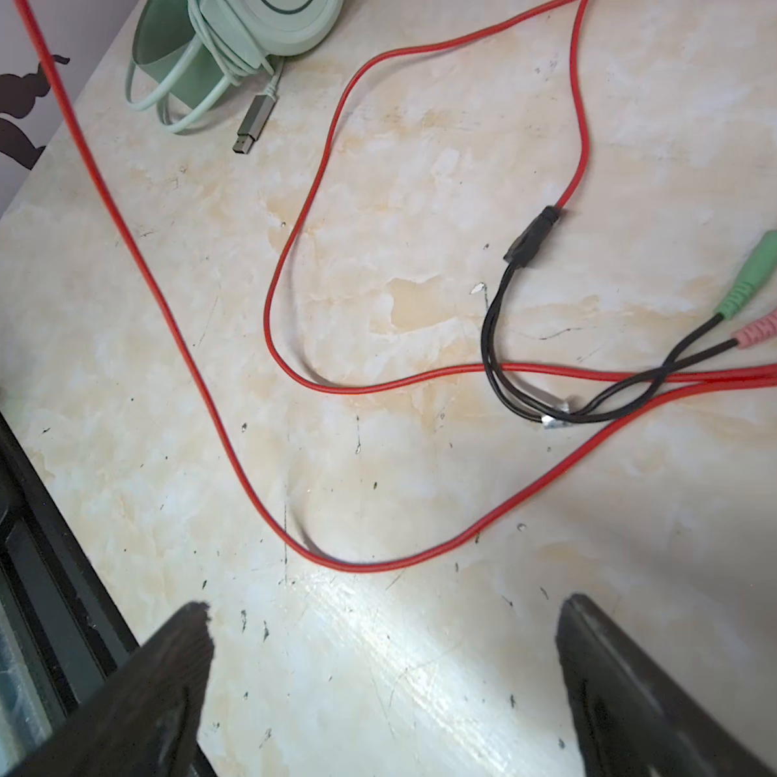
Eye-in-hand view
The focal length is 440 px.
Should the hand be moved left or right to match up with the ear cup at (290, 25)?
left
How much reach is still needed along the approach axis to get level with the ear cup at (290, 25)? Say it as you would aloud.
thirty-one centimetres
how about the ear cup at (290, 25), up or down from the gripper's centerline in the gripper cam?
up
